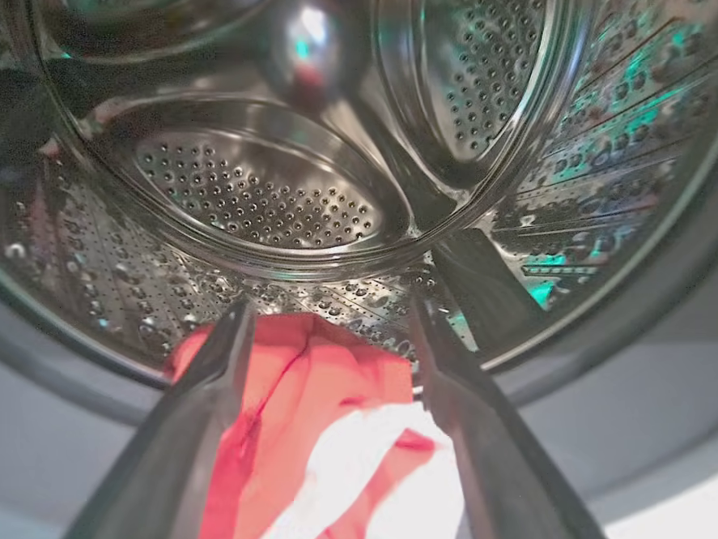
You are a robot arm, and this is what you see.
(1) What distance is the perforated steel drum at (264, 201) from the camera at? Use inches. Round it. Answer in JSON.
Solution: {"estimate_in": 18}
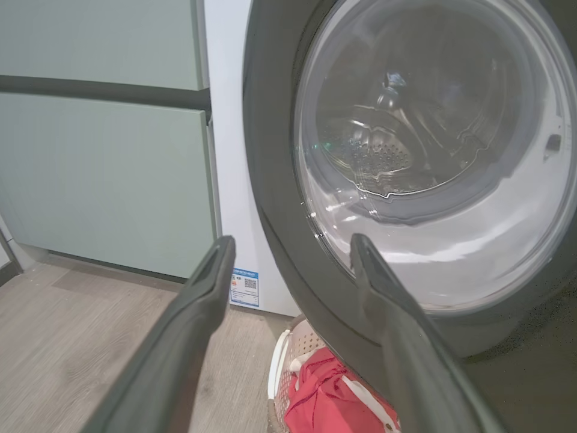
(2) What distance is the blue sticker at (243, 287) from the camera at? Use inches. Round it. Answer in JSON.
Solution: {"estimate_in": 26}
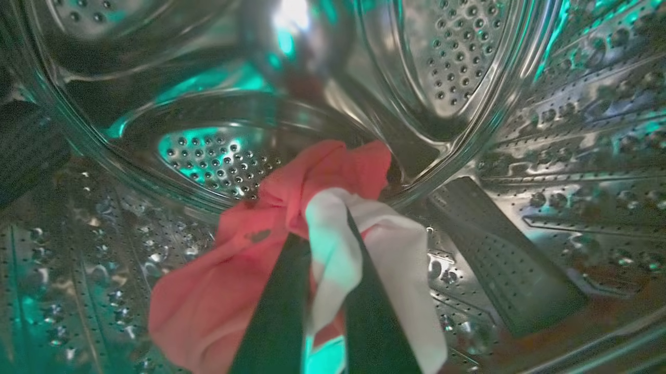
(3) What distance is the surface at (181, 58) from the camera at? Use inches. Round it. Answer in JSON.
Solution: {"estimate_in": 10}
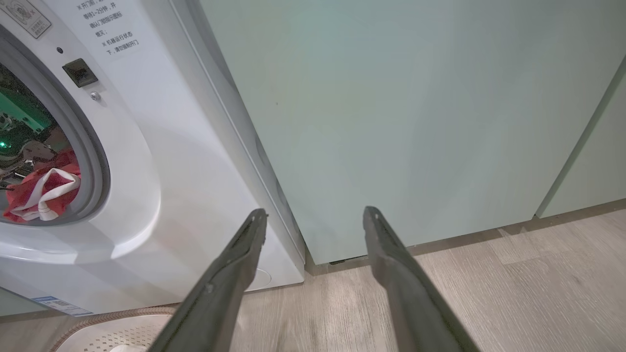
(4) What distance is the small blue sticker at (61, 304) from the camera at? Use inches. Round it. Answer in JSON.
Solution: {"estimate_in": 20}
